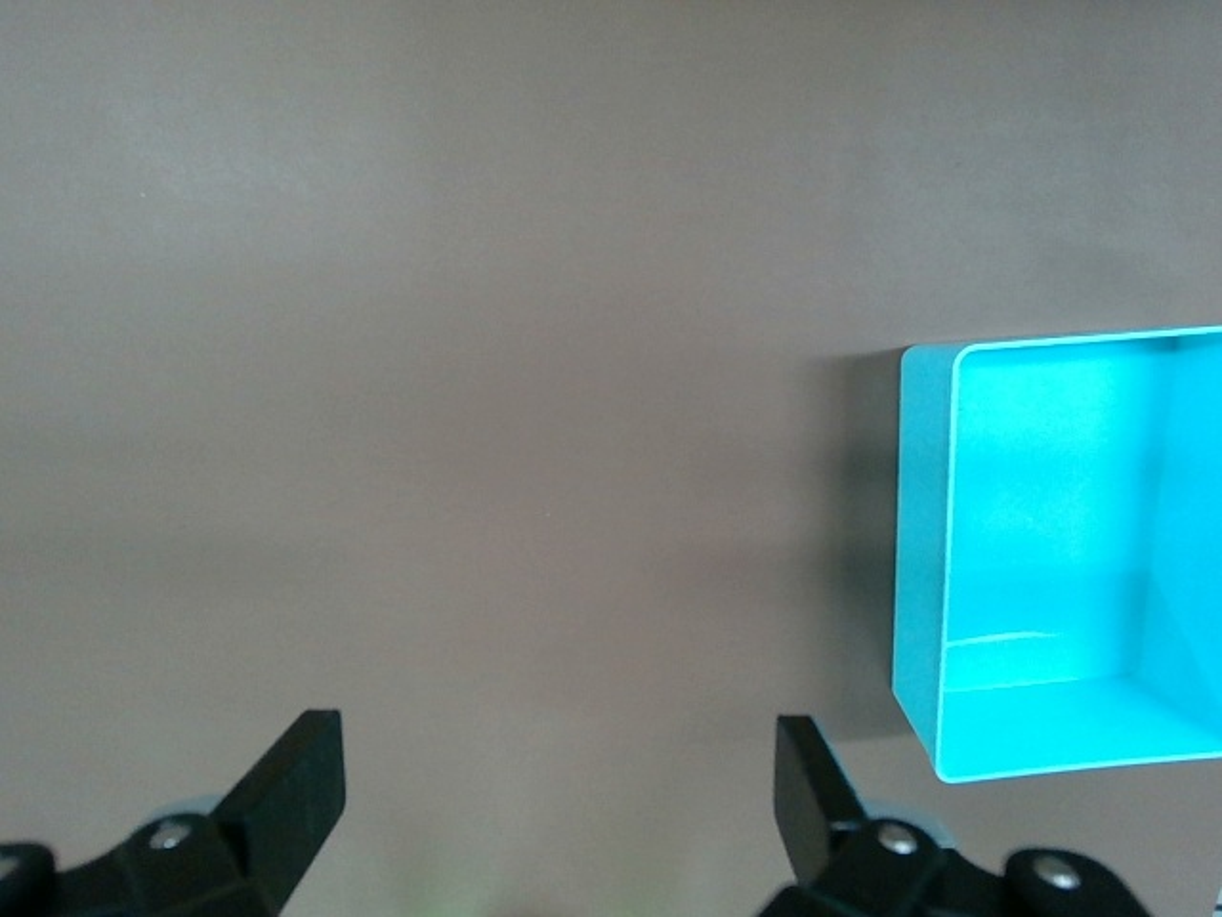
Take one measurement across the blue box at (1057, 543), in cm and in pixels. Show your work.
Real span ≈ 32.4 cm
Edge pixels: (1057, 339), (1057, 770)
Apparent span = 770 − 339 = 431 px
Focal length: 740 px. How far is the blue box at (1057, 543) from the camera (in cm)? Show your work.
Depth = focal length × real span ÷ apparent span = 740 × 32.4 ÷ 431 = 55.6 cm
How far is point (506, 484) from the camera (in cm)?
57.3
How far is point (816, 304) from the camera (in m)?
0.552
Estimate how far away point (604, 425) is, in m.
0.566
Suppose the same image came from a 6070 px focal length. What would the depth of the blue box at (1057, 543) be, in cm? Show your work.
Depth = focal length × real span ÷ apparent span = 6070 × 32.4 ÷ 431 = 456.3 cm
